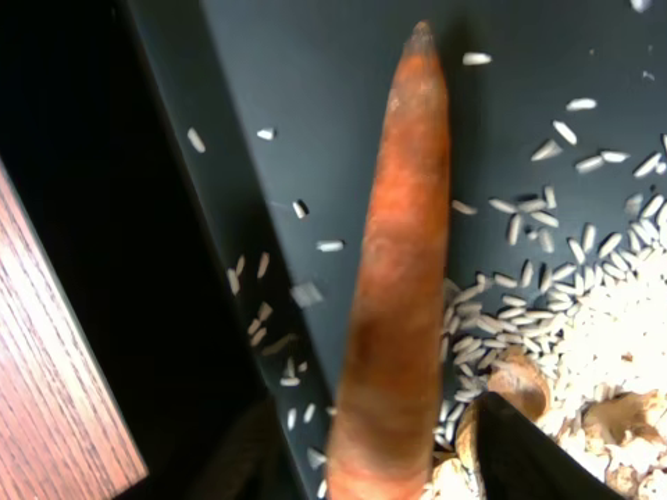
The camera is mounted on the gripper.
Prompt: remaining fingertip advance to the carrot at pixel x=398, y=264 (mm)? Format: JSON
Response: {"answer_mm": 16}

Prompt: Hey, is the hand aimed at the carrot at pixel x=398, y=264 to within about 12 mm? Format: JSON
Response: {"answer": false}

